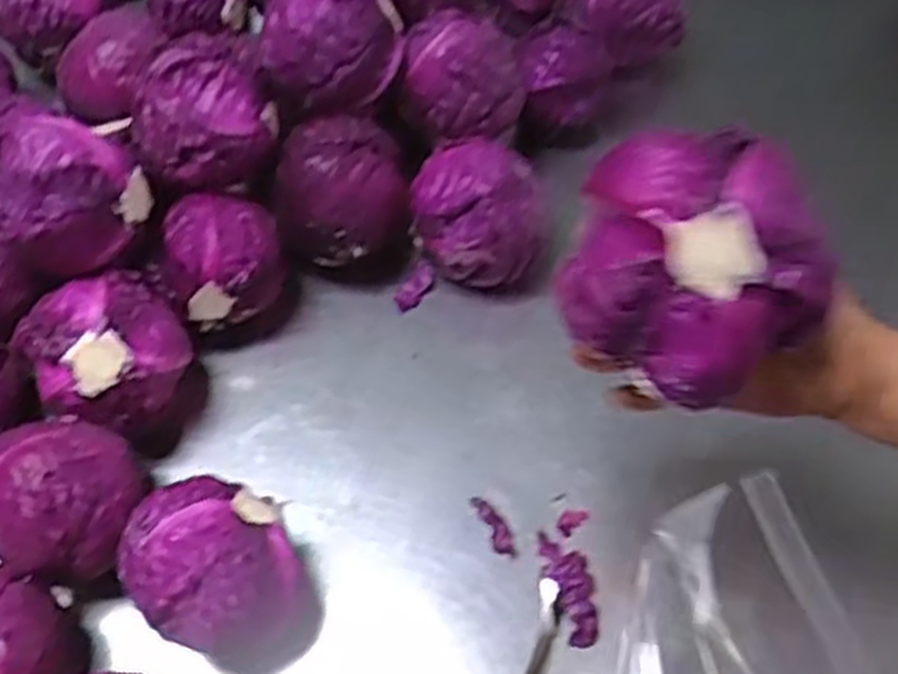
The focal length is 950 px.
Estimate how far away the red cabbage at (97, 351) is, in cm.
74.6
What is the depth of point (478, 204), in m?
0.771
